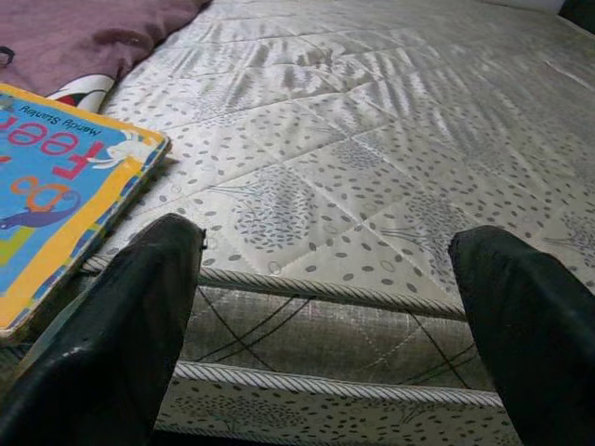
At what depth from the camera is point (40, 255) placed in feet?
0.740

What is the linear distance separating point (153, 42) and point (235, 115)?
19.8 centimetres

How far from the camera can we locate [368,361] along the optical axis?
26.0 centimetres

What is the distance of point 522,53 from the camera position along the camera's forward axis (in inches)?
34.05

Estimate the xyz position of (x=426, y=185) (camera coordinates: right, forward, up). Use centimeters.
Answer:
(12.5, 37.2, 3.4)

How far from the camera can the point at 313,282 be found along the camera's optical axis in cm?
25.5

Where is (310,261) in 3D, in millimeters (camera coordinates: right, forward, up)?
(8, 272, -30)

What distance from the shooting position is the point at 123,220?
0.271 meters

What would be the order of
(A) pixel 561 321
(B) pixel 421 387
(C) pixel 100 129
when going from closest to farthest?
(A) pixel 561 321 < (B) pixel 421 387 < (C) pixel 100 129

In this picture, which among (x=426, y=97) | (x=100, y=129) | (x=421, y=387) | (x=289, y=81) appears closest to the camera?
(x=421, y=387)

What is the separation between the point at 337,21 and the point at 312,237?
64.0 cm

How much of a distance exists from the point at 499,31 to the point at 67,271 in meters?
1.155

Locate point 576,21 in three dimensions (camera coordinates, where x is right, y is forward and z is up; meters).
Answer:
(0.890, 1.212, 0.638)

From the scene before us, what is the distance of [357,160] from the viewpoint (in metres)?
0.383

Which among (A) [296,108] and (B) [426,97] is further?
(B) [426,97]

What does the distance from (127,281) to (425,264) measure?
0.260m

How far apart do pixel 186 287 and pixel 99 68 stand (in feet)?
1.320

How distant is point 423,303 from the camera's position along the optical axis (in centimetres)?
25.9

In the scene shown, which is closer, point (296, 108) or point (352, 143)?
point (352, 143)

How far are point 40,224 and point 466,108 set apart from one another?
53.6cm

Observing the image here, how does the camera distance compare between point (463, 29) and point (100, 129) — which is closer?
point (100, 129)

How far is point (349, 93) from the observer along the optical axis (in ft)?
1.667

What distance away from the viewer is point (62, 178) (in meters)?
0.269
